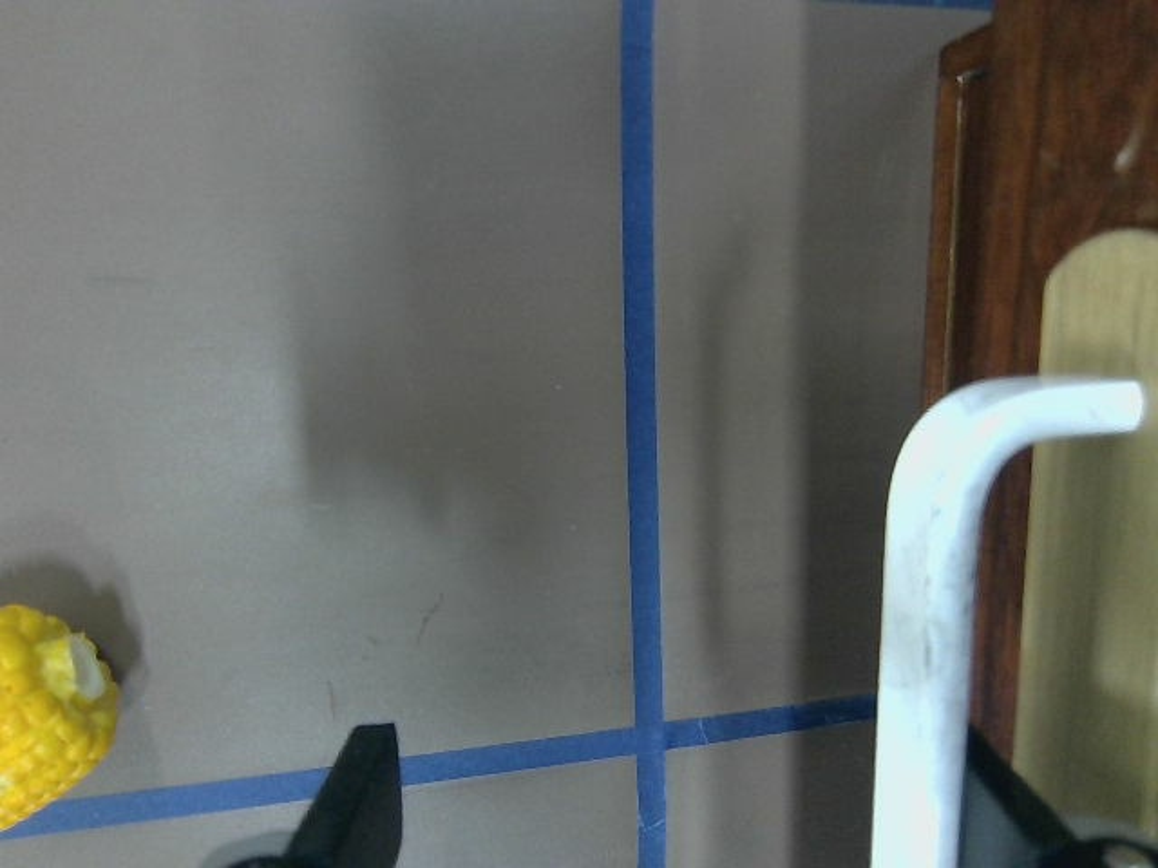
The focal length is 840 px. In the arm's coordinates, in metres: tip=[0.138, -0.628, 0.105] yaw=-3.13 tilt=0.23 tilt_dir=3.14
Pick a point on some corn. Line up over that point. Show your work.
Corn: pixel (58, 691)
Going straight down, the gripper lands at: (548, 581)
Gap right in the picture ≈ -0.128 m
Gap up in the picture ≈ -0.008 m
Picture right, in the arm's axes = (cos(yaw), sin(yaw)) = (cos(-3.13), sin(-3.13)) = (-1.000, -0.012)
Picture up, in the arm's axes = (-sin(yaw), cos(yaw)) = (0.012, -1.000)
Move = gap right × picture right + gap up × picture up = -0.128 × (-1.000, -0.012) + (-0.008) × (0.012, -1.000) = (0.128, 0.010) m
New position = tip + move = (0.138, -0.628) + (0.128, 0.010) = (0.266, -0.618) m
Length of the move = √(0.128² + 0.010²) = 0.128 m
Lined up to begin with (within 0.02 m)? 0.128 ≥ 0.02, so no
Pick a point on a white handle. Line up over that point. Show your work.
White handle: pixel (963, 442)
Going straight down, the gripper lands at: (548, 581)
Gap right in the picture ≈ 0.048 m
Gap up in the picture ≈ 0.057 m
Picture right, in the arm's axes = (cos(yaw), sin(yaw)) = (cos(-3.13), sin(-3.13)) = (-1.000, -0.012)
Picture up, in the arm's axes = (-sin(yaw), cos(yaw)) = (0.012, -1.000)
Move = gap right × picture right + gap up × picture up = 0.048 × (-1.000, -0.012) + 0.057 × (0.012, -1.000) = (-0.047, -0.058) m
New position = tip + move = (0.138, -0.628) + (-0.047, -0.058) = (0.091, -0.686) m
Length of the move = √((-0.047)² + (-0.058)²) = 0.075 m
Lined up to begin with (within 0.02 m)? 0.075 ≥ 0.02, so no
